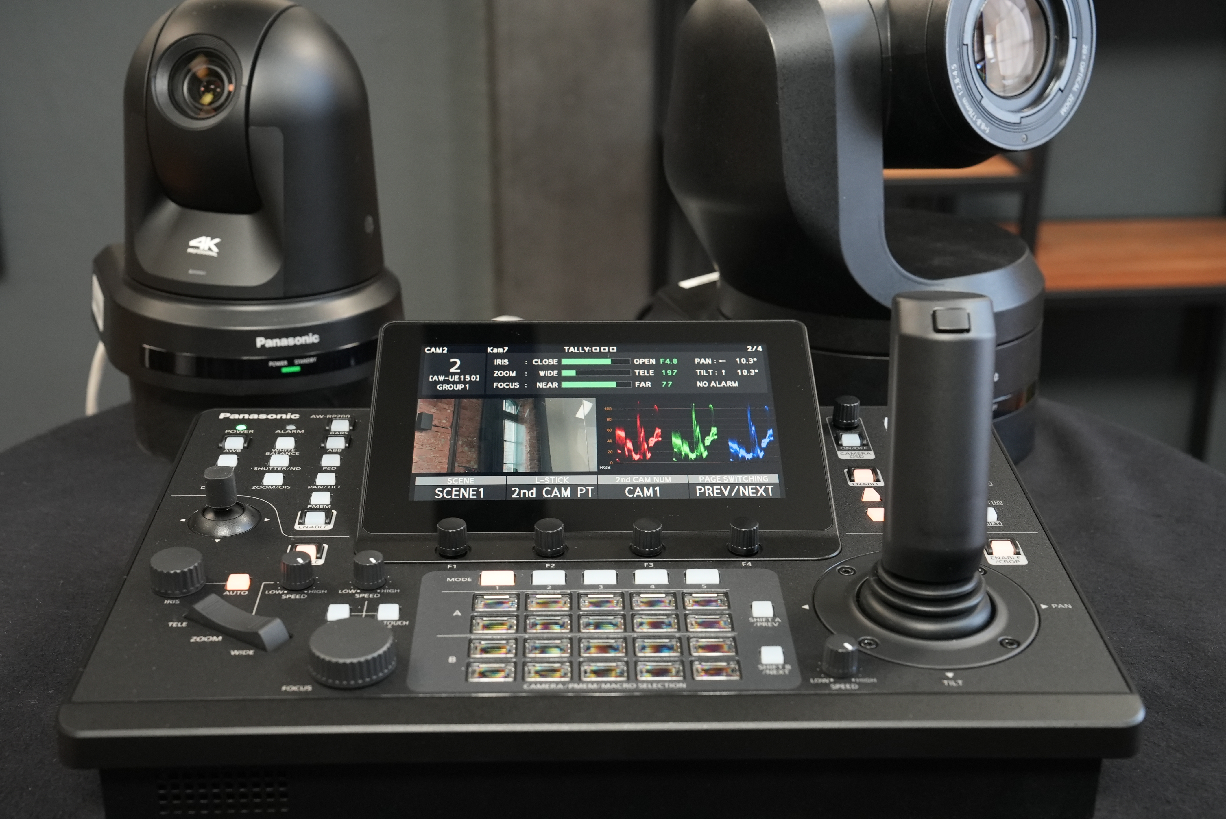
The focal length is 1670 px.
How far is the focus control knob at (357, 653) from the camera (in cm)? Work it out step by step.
Edges: (308, 651), (396, 651)
Real size: about 3.1 cm
Apparent size = 396 - 308 = 88 px
Depth = focal length * real size / apparent size = 1670 * 3.1 / 88 = 58.8 cm
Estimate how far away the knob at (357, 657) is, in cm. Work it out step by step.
Edges: (308, 653), (396, 653)
Real size: about 3.0 cm
Apparent size = 396 - 308 = 88 px
Depth = focal length * real size / apparent size = 1670 * 3.0 / 88 = 56.9 cm
